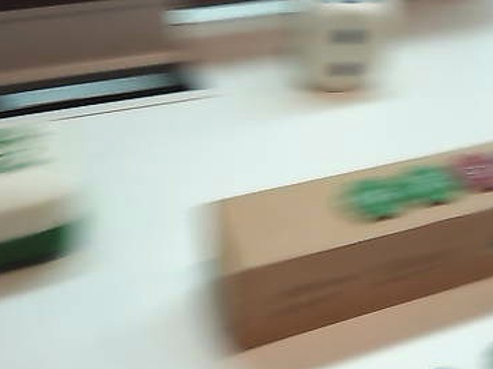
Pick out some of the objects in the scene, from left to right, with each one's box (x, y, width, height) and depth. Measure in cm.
green poker chip: [347, 180, 56, 39]; 37.8 cm
green poker chip: [398, 166, 62, 38]; 39.0 cm

